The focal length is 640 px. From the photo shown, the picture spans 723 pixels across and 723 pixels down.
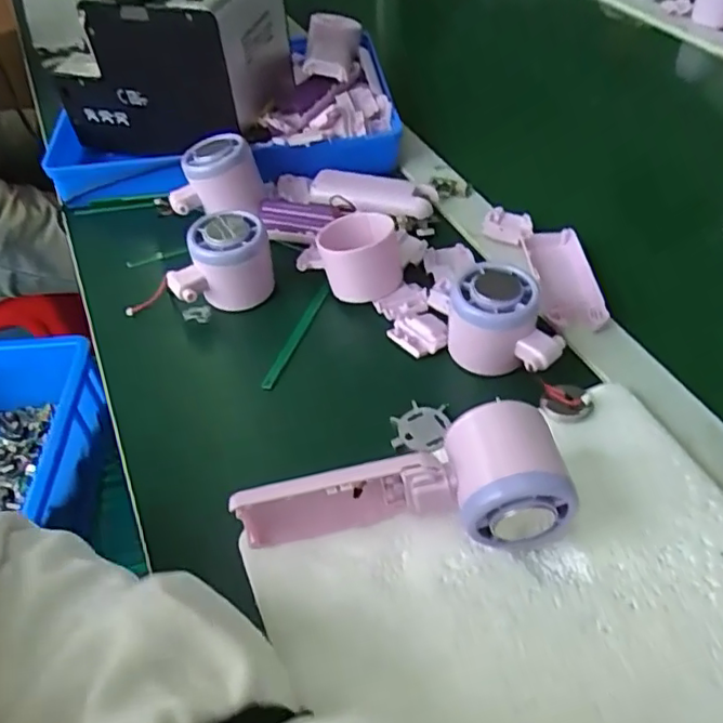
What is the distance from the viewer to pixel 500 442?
0.32 meters

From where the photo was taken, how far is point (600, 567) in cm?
32.3

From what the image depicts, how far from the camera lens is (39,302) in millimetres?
944

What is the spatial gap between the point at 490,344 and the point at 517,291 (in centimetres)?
4.0

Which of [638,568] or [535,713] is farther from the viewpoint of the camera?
[638,568]

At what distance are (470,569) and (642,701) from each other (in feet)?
0.30

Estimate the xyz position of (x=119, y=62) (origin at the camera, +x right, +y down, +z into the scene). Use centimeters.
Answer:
(-22.8, -28.2, 60.3)

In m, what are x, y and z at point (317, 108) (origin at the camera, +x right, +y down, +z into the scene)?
(-0.039, -0.227, 0.575)

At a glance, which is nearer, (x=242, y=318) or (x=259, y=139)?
(x=242, y=318)

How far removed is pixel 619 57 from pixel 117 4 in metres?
0.81

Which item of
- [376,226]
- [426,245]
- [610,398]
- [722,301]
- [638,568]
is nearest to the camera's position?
[638,568]

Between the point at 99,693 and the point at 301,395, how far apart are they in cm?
28.6

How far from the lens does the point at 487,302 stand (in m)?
0.40

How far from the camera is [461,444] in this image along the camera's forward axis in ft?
1.07

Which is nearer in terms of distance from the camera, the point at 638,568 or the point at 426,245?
the point at 638,568

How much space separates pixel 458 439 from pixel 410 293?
0.17 meters

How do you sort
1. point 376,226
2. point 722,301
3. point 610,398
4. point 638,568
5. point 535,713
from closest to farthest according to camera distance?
point 535,713 < point 638,568 < point 610,398 < point 376,226 < point 722,301

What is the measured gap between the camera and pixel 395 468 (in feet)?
1.03

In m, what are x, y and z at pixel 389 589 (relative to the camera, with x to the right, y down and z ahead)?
(0.014, 0.114, 0.320)

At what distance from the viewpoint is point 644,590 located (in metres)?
0.31

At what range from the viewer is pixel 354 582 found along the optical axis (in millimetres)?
324

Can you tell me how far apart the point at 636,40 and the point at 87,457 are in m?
0.98

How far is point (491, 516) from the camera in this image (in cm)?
30.1
